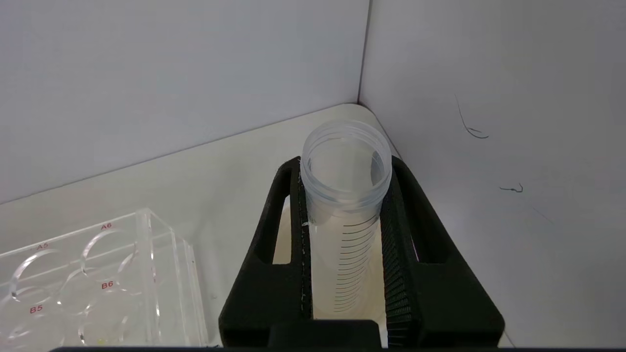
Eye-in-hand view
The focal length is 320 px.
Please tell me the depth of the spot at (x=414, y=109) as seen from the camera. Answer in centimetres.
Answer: Roughly 24.3 cm from the viewpoint.
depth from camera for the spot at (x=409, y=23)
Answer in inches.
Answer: The camera is 8.3 in from the spot at (x=409, y=23).
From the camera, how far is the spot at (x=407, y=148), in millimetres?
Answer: I'd say 274 mm.
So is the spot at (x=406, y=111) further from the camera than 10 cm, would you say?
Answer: Yes.
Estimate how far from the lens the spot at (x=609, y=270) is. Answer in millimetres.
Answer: The camera is 135 mm from the spot at (x=609, y=270).
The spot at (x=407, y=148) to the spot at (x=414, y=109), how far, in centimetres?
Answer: Around 4.2 cm, point to point.
